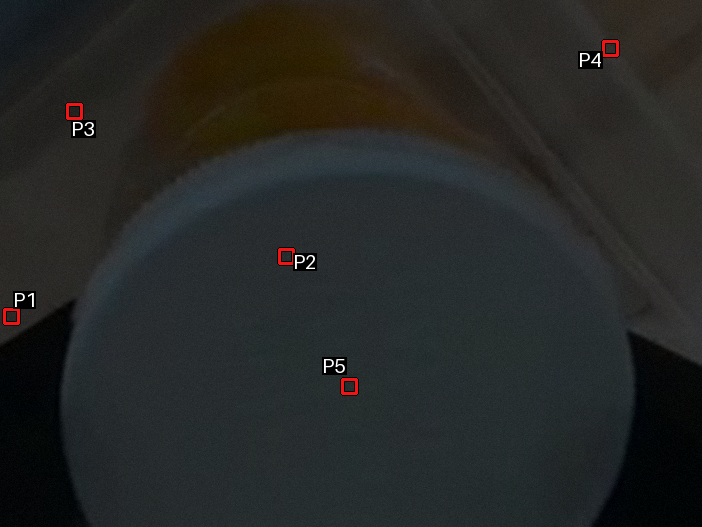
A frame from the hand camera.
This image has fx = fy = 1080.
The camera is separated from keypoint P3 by 16.4 cm.
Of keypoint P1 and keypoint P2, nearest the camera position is keypoint P2.
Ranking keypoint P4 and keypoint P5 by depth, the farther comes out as keypoint P4.
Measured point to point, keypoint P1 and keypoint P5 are 10.9 cm apart.
